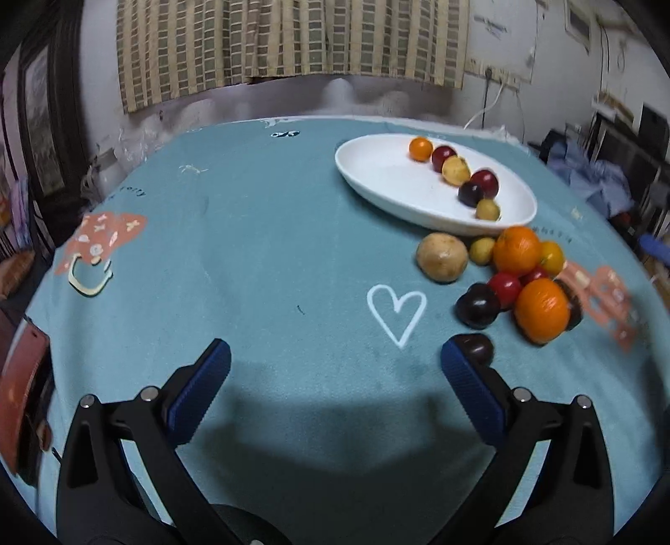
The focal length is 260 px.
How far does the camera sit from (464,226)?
191 mm

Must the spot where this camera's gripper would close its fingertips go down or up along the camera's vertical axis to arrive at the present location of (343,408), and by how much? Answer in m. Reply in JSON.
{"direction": "down", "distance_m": 0.040}

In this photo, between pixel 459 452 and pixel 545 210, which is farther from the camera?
pixel 545 210

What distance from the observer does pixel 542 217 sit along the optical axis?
0.27m

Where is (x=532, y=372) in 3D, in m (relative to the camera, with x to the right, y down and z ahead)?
(0.135, 0.072, 0.125)

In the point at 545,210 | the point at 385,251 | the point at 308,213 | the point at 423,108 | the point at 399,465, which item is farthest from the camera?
the point at 423,108

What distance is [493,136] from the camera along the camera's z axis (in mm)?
512

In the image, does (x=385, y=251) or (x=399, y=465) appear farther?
(x=385, y=251)

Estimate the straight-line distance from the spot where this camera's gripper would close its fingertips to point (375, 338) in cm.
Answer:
3.5

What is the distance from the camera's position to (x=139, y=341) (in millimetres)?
136

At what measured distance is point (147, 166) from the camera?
35.0 cm

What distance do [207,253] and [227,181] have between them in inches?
5.38

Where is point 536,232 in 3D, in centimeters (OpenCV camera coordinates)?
(25.1, -4.3, 24.5)

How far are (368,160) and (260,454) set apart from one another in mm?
335

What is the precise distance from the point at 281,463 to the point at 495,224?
226mm

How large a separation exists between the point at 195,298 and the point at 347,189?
19.6 centimetres

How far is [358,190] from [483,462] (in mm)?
235

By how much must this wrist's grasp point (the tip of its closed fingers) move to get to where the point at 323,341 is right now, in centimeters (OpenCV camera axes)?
(-0.7, 1.0, 1.9)

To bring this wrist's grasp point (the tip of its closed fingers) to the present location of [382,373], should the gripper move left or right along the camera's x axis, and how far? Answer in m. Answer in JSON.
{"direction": "right", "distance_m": 0.027}

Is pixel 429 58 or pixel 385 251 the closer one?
pixel 385 251

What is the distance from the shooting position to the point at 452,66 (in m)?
0.68

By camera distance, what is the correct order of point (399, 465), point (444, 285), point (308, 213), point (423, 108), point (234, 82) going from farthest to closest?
1. point (423, 108)
2. point (234, 82)
3. point (308, 213)
4. point (444, 285)
5. point (399, 465)

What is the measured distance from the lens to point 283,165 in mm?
324

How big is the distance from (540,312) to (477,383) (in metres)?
0.10

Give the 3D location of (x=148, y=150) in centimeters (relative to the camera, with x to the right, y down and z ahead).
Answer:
(-82.4, -51.2, 82.8)

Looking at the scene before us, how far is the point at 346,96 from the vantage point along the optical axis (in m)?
0.89

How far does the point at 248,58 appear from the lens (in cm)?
61.3
